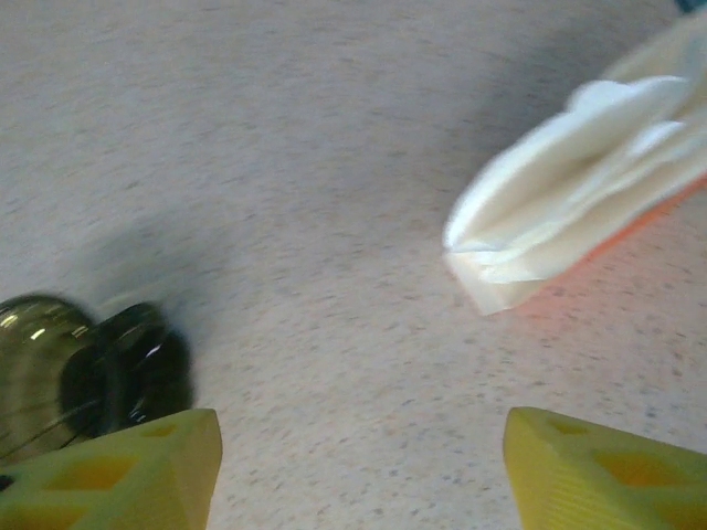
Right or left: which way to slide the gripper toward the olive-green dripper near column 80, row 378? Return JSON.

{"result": "left"}

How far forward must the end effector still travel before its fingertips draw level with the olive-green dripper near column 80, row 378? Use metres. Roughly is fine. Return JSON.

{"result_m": 0.14}

